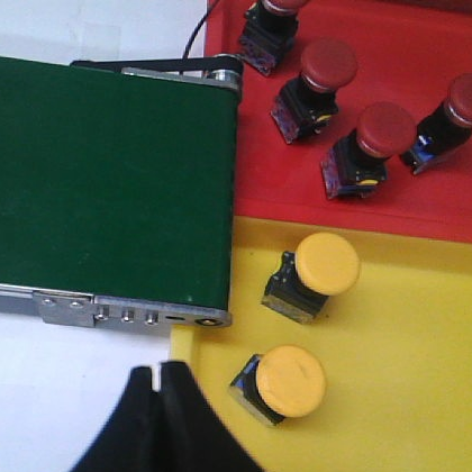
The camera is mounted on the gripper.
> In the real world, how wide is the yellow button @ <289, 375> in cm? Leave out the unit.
4
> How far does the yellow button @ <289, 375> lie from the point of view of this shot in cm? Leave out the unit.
30
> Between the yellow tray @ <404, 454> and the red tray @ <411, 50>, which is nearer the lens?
yellow tray
